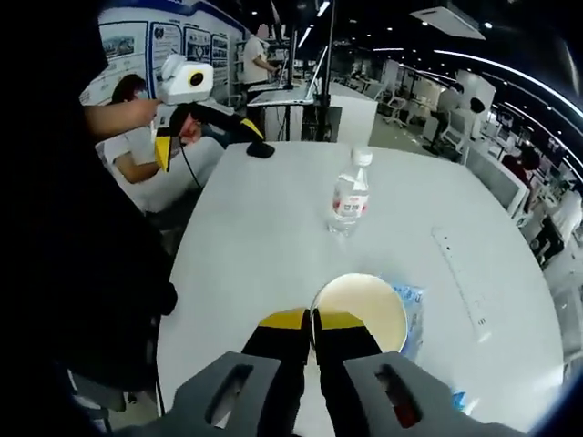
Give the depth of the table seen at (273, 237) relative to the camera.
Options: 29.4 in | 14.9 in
14.9 in
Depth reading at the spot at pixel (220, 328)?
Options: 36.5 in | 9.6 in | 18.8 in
9.6 in
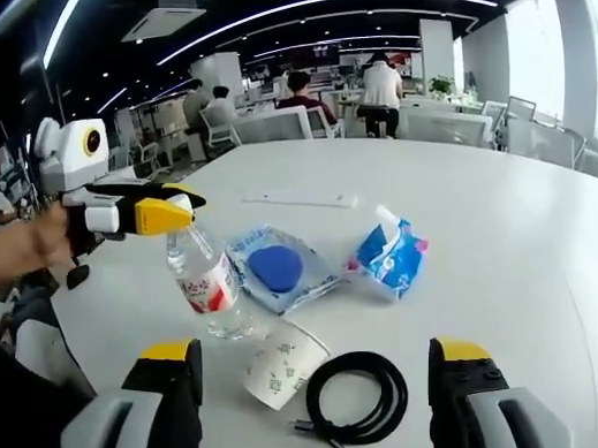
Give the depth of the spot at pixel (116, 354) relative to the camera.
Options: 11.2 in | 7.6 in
11.2 in
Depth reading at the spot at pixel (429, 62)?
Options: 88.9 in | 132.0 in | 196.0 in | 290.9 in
132.0 in
